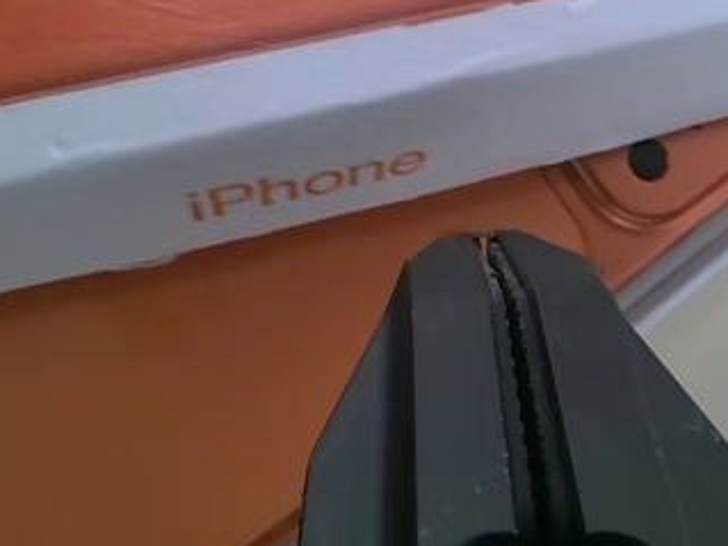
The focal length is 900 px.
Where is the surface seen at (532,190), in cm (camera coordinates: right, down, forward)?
(2.4, -1.2, 12.7)

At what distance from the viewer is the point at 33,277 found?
108mm

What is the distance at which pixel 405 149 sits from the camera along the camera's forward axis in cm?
10.7

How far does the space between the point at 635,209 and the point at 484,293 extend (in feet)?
0.190

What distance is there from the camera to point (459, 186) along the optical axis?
0.411 ft

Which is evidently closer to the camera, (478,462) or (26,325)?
(478,462)

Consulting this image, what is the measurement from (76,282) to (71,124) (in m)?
0.028

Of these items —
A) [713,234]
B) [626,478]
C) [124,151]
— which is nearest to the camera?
[626,478]

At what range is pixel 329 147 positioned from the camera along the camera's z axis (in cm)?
10.3

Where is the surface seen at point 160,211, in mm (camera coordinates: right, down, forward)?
(-23, -7, 104)

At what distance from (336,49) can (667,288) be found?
69mm

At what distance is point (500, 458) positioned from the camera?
0.207 feet

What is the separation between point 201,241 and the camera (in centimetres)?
11.2

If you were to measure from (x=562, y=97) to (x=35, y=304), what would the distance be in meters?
0.070

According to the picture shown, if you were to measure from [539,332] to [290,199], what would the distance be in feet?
0.148

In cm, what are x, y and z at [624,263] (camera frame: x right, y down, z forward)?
(3.8, -0.1, 12.9)

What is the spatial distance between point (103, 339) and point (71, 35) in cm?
3.8

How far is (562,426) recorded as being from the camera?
0.064 meters

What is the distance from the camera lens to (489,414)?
0.216 ft

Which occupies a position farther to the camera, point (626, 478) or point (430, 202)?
point (430, 202)

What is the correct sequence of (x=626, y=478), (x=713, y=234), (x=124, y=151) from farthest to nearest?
(x=713, y=234), (x=124, y=151), (x=626, y=478)

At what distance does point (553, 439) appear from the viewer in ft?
0.212

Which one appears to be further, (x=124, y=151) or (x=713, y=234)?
(x=713, y=234)
